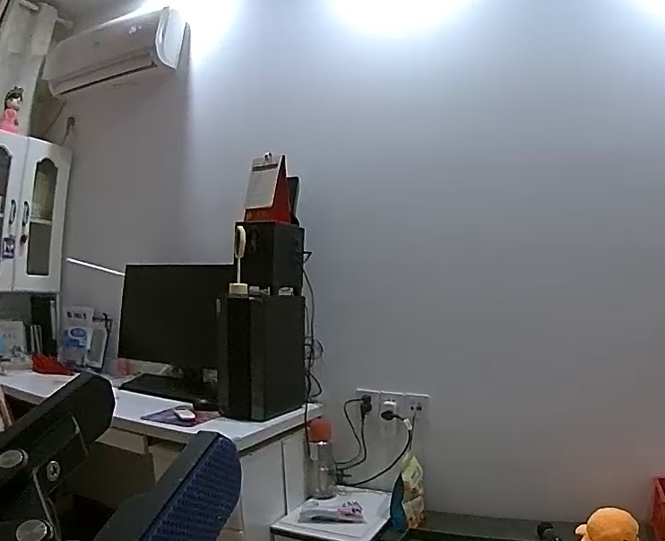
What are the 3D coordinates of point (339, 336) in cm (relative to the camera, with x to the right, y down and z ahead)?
(2.0, 21.9, 183.4)

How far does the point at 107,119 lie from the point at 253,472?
1.813 m

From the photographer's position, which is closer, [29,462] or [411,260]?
[29,462]

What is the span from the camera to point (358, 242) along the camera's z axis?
1825 millimetres

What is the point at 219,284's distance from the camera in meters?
1.849

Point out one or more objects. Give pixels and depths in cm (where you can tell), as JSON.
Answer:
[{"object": "low black cabinet", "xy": [505, 528]}, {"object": "orange plush toy", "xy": [610, 535], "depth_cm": 117.1}]

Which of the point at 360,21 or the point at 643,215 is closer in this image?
the point at 643,215

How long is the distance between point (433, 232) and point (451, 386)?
0.485 meters

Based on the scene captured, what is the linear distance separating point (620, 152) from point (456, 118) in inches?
21.17

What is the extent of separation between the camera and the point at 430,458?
1676 mm

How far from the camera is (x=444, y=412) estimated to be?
5.473ft

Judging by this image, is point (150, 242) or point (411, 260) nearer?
point (411, 260)

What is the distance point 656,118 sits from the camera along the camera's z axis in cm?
145.2

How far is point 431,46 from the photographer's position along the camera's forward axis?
1.778 meters

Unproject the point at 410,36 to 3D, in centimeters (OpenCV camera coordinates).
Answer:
(24.1, -82.2, 181.4)

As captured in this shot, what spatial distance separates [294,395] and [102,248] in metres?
1.226

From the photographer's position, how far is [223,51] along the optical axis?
7.089 ft

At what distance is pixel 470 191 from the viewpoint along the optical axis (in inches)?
66.20
